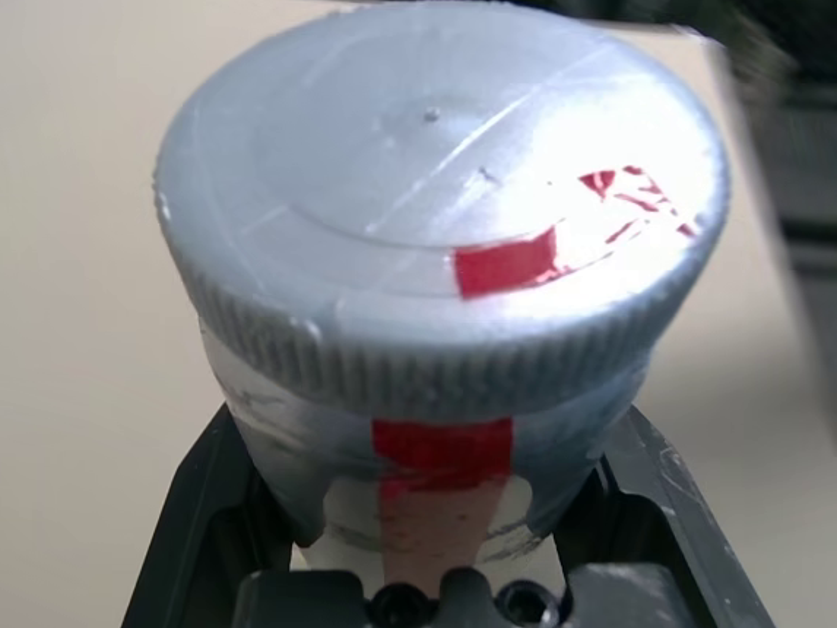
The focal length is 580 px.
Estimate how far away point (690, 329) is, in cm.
36.3
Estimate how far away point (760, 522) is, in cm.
27.4
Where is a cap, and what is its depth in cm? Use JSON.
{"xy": [438, 209], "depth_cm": 5.5}
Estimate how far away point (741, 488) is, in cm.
28.6
